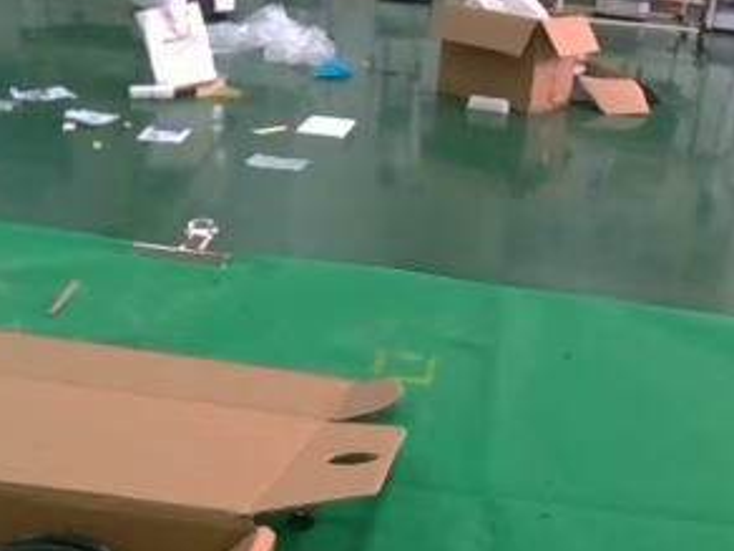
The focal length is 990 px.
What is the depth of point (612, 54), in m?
5.157
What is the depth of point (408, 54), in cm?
476.6
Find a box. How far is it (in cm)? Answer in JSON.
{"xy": [514, 56], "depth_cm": 400.0}
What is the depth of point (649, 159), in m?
3.646
